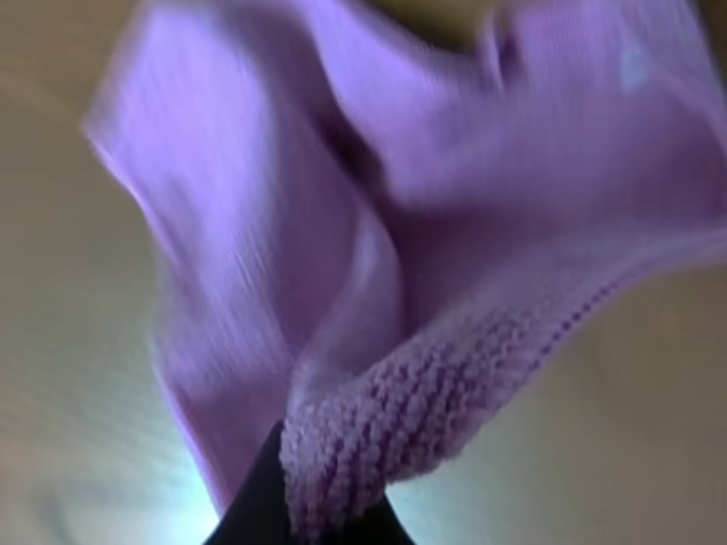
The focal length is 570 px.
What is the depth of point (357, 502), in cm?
6.5
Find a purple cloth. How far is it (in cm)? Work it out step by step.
Location: (409, 196)
Opposite edges: (164, 291), (712, 66)
Span in pixels = sqrt((712 - 164)**2 + (291 - 66)**2) = 592 px
Physical span ~ 24.9 cm
Depth = focal length * physical span / span in pixels = 570 * 24.9 / 592 = 24.0 cm
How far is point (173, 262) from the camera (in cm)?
27.8
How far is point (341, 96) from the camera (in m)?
0.250
